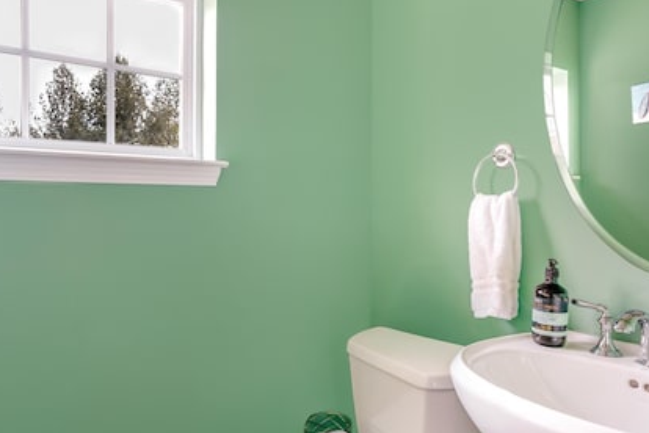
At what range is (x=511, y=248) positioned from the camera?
1.18 metres

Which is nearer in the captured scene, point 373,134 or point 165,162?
point 165,162

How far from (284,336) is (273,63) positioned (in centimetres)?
94

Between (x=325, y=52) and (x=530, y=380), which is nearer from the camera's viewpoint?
(x=530, y=380)

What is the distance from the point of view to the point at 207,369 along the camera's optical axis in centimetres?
150

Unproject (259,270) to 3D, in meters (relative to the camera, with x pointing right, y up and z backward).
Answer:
(-0.21, -0.18, -1.58)

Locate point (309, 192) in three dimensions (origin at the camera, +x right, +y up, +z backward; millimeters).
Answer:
(-48, 90, -1661)

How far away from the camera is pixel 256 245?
1.57 meters

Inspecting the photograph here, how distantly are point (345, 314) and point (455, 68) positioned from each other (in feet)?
3.16

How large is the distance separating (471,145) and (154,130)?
1020mm

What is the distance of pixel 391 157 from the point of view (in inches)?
66.6

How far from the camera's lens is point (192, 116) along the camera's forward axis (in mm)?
1579

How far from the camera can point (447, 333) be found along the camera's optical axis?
1.45 m

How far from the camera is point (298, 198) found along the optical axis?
1638 millimetres

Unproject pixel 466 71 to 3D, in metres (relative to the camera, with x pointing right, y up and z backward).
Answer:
(0.44, 0.45, -1.37)

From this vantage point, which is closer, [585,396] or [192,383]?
[585,396]

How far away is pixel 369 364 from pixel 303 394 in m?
0.42

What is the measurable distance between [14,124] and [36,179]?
0.23 metres

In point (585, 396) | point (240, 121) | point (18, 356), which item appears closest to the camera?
point (585, 396)

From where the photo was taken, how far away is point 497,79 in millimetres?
1276

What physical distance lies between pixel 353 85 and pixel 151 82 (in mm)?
708

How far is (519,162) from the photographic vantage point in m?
1.22

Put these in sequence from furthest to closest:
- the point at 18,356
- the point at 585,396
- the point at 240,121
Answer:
1. the point at 240,121
2. the point at 18,356
3. the point at 585,396
